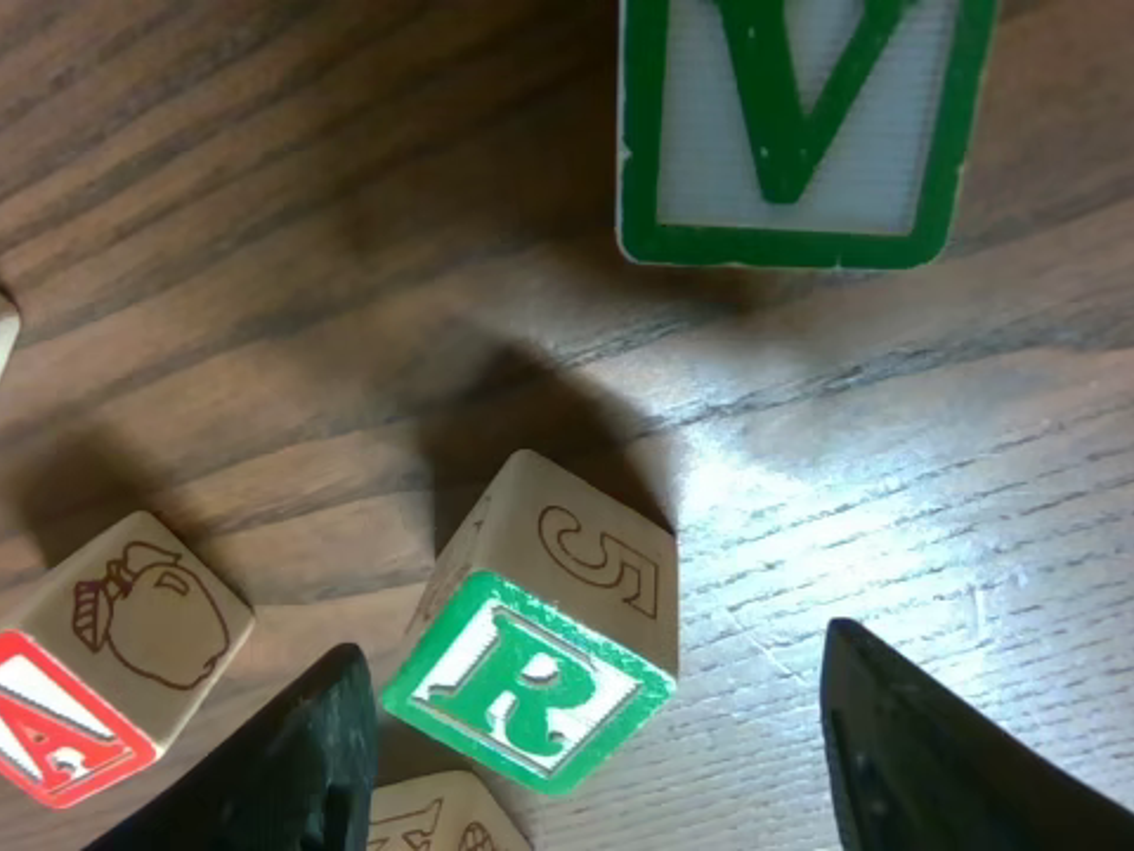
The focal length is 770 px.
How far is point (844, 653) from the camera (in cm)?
8.6
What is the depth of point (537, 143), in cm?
9.7
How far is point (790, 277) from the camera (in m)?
0.10
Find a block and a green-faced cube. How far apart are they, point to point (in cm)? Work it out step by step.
Block: pixel (69, 696), depth ≈ 11.0 cm
Green-faced cube: pixel (799, 102), depth ≈ 6.4 cm
Gap across the image ≈ 11.4 cm
Depth gap = 11.0 - 6.4 = 4.6 cm
Distance = √(gap across the image² + depth gap²) = √(11.4² + 4.6²) = 12.3 cm
